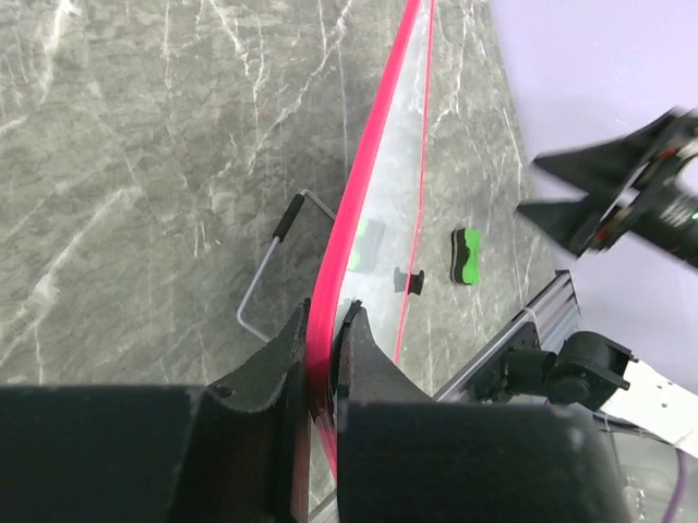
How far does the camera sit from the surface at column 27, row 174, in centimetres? roughly 26cm
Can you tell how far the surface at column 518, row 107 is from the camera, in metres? roughly 0.76m
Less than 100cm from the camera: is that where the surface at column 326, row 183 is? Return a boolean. true
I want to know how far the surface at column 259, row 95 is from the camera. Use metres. roughly 0.38m
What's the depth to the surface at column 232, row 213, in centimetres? roughly 36cm
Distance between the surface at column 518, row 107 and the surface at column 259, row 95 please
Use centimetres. roughly 55cm
